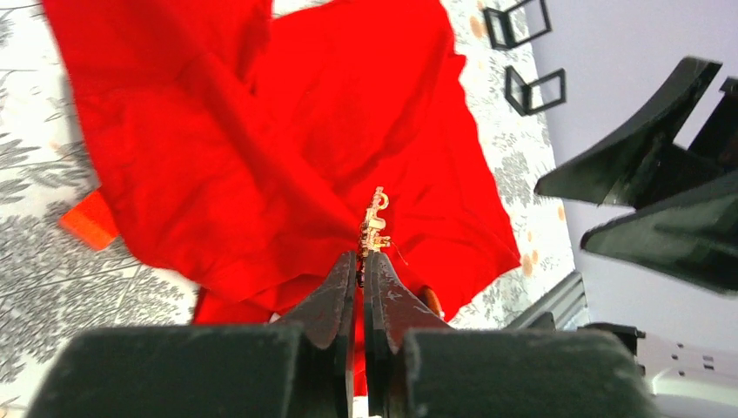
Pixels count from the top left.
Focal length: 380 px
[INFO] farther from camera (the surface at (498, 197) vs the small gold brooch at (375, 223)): The surface at (498, 197).
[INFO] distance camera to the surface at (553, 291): 71cm.
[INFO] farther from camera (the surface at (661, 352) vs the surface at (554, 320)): The surface at (554, 320).
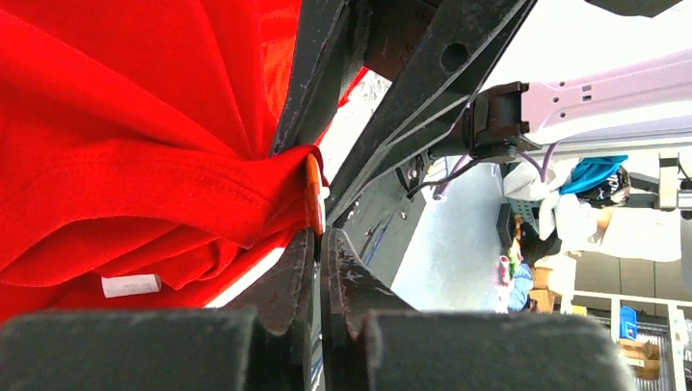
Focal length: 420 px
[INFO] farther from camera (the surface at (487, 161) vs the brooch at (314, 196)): The surface at (487, 161).
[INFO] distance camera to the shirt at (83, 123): 16cm.
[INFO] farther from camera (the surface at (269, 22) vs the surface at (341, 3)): The surface at (269, 22).
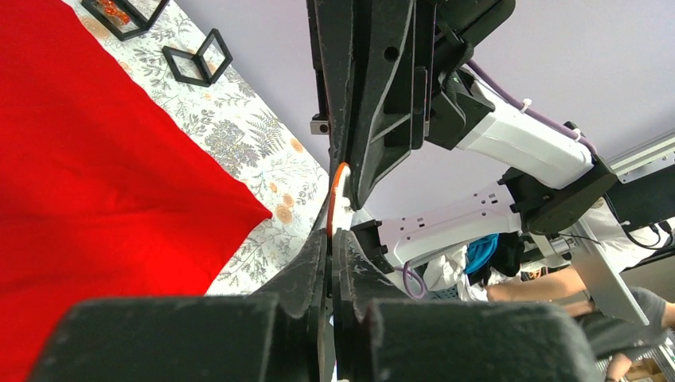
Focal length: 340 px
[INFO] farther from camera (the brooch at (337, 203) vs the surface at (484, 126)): The surface at (484, 126).
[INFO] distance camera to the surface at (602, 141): 69cm.
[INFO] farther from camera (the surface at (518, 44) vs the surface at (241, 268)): The surface at (518, 44).
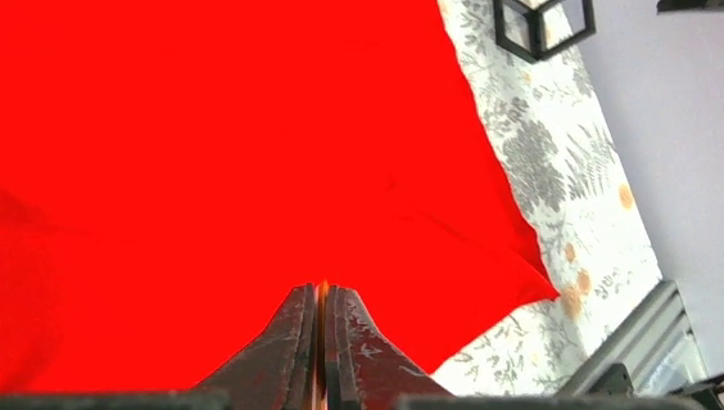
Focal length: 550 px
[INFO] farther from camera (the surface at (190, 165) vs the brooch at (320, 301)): The surface at (190, 165).
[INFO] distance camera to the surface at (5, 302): 26cm.
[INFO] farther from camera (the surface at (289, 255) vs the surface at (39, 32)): The surface at (289, 255).
